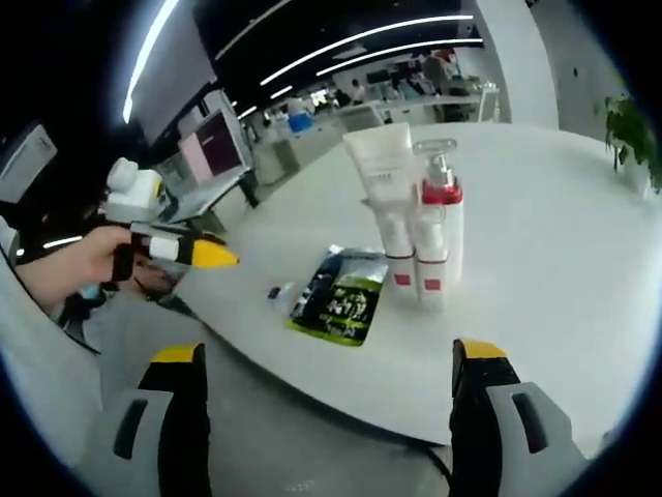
Distance from camera: which is greater, the surface at 419,111 or the surface at 389,193?
A. the surface at 419,111
B. the surface at 389,193
A. the surface at 419,111
What distance separates the surface at 451,305 from the surface at 419,111?
A. 4.714 m
B. 9.255 m
C. 18.170 m
D. 2.401 m
D. 2.401 m
Compute the depth of the surface at 320,145 in camera coordinates.
A. 2.649 m
B. 1.320 m
A. 2.649 m
